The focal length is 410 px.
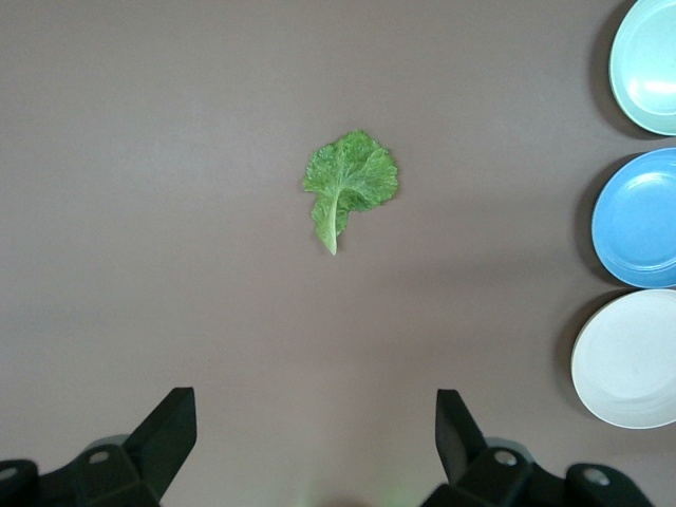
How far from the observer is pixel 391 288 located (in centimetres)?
62.1

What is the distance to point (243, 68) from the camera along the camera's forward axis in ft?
1.84

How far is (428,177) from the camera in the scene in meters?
0.59

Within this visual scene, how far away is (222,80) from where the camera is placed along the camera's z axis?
0.56m

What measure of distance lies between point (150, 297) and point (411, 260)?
1.327 feet

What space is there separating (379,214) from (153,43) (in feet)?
1.28

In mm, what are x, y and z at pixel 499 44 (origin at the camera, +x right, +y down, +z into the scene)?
(213, -287, 547)

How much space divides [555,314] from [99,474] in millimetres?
651

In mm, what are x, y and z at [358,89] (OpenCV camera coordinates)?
(24, -233, 563)

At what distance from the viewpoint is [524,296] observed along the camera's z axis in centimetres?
61.8

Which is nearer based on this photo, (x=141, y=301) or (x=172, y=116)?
(x=172, y=116)

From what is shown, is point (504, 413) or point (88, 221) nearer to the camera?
point (88, 221)

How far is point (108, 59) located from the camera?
22.09 inches

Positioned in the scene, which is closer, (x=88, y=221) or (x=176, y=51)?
(x=176, y=51)

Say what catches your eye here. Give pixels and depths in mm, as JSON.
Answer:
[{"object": "plates", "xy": [628, 360], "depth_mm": 623}, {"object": "lettuce", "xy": [349, 185], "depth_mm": 570}]

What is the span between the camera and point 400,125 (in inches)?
22.50

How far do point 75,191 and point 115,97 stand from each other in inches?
5.94

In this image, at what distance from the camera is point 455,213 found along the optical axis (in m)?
0.59
